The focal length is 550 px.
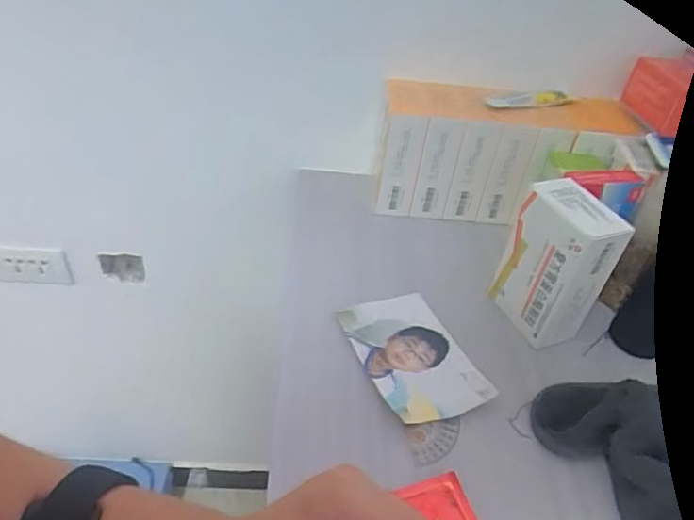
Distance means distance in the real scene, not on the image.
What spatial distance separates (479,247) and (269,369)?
43.9 cm

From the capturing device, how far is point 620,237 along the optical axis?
0.486 m

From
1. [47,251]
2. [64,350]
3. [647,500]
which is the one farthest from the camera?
[64,350]

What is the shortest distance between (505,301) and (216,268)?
0.500 metres

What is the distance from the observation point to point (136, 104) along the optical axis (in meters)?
0.740

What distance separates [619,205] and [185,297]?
2.224ft

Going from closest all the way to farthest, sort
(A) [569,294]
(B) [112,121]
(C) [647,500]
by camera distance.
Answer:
(C) [647,500] < (A) [569,294] < (B) [112,121]

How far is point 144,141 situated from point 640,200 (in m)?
0.637

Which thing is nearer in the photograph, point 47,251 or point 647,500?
point 647,500

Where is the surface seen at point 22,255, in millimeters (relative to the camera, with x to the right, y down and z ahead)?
(-498, -7, 847)

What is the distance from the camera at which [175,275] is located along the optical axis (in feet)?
3.009

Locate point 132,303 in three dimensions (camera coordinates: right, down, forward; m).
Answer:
(-0.361, 0.074, 0.929)

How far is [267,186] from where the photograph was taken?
2.634 ft

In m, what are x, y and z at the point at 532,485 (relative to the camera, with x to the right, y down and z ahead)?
(0.151, 0.184, 0.450)

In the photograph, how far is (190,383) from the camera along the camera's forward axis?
0.995m

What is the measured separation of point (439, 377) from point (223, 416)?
60.4 cm

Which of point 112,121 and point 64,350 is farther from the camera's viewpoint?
point 64,350

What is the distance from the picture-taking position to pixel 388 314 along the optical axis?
1.886ft

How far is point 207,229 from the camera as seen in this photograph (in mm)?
873

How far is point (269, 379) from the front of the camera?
97.4cm

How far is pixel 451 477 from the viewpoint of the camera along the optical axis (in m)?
0.438

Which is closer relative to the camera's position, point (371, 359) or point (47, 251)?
point (371, 359)

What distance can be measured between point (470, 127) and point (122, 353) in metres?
0.702
